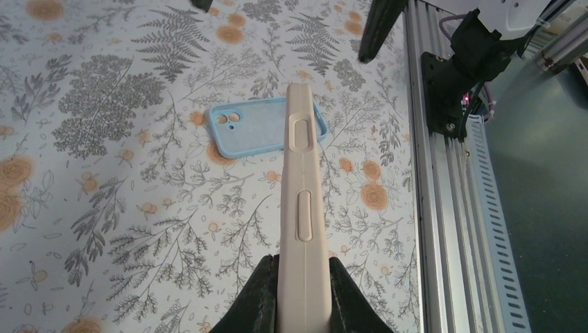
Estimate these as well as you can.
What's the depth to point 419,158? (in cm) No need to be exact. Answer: Roughly 46 cm.
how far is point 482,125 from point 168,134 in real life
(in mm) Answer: Roughly 526 mm.
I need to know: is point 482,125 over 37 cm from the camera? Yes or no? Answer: Yes.
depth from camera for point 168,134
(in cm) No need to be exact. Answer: Roughly 35 cm.
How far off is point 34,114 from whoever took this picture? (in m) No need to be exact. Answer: Roughly 0.32 m.
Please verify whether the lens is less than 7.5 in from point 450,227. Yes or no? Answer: No.
